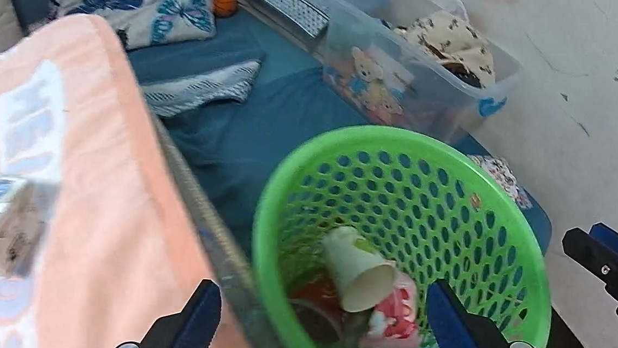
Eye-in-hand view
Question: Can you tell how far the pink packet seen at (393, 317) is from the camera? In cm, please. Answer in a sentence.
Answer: The z-distance from the camera to the pink packet seen at (393, 317) is 37.7 centimetres.

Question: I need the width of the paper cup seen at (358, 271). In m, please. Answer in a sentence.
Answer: The paper cup seen at (358, 271) has a width of 0.063 metres.

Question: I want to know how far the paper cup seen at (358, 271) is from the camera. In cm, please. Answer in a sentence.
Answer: In this image, the depth of the paper cup seen at (358, 271) is roughly 34.5 centimetres.

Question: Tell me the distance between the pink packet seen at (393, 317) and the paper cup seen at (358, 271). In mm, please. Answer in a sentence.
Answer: The distance from the pink packet seen at (393, 317) to the paper cup seen at (358, 271) is 88 millimetres.

